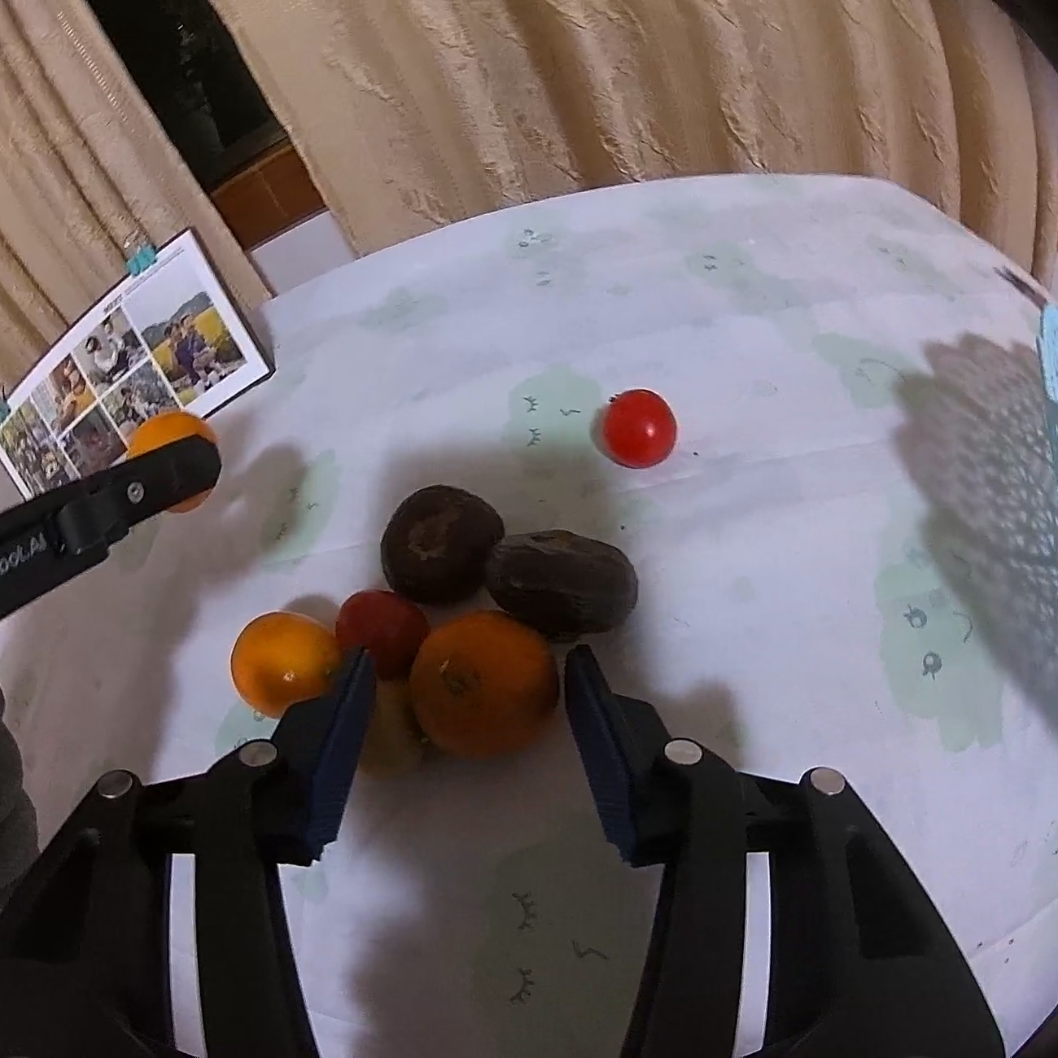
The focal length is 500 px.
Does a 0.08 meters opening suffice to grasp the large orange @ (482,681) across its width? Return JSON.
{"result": true}

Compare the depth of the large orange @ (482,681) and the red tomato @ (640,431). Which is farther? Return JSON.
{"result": "red tomato"}

